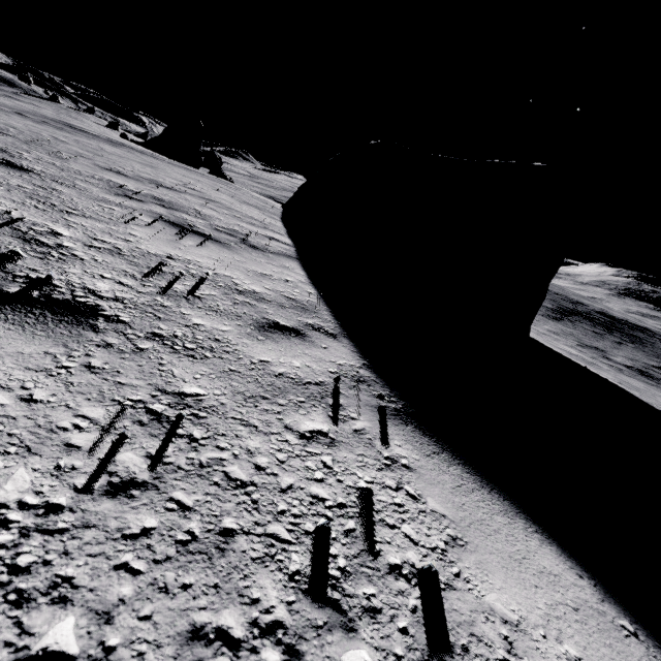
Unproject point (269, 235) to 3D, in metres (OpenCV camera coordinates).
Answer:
(-1.17, -1.79, 6.27)

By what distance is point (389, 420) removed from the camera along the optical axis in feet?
6.05

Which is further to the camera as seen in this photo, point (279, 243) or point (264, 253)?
point (279, 243)

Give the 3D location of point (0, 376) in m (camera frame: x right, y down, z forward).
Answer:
(-1.14, 0.16, 1.14)

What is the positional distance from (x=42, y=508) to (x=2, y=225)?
247cm

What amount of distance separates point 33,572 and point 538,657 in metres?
1.30

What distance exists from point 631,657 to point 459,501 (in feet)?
2.04

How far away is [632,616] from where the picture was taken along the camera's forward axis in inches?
47.0

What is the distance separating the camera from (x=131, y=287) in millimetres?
2158

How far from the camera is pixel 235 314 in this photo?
2.39 metres

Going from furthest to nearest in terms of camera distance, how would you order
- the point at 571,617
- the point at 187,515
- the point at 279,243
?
the point at 279,243
the point at 571,617
the point at 187,515

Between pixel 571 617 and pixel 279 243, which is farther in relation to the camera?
pixel 279 243

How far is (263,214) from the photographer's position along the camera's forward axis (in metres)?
9.82

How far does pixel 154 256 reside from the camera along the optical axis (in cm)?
288

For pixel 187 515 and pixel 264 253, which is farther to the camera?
pixel 264 253

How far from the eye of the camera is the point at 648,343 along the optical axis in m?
46.8

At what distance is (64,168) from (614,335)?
191ft

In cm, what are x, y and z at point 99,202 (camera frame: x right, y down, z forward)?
(-283, -157, 406)

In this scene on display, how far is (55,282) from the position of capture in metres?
1.86

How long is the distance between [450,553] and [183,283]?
2385 mm

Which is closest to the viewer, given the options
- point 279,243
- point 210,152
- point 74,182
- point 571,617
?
point 571,617

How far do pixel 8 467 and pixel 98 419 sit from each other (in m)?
0.26

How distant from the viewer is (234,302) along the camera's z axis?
8.54ft
